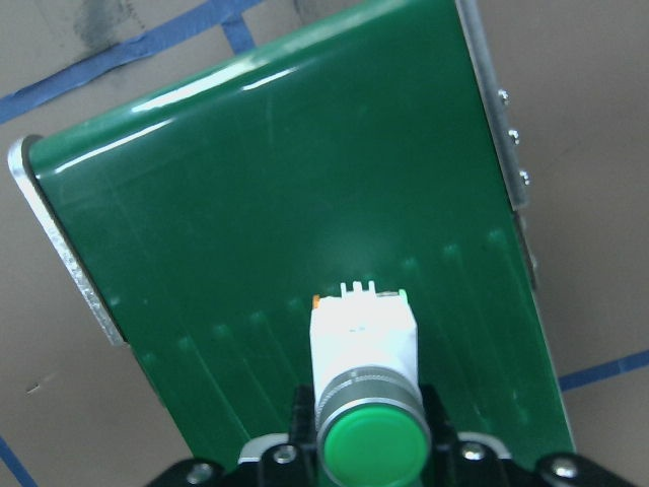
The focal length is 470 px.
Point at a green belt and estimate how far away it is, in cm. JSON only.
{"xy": [284, 203], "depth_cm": 16.2}
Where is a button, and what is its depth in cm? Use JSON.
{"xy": [362, 345], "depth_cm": 13.8}
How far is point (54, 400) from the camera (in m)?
0.276
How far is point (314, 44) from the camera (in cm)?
14.7
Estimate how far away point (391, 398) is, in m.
0.119
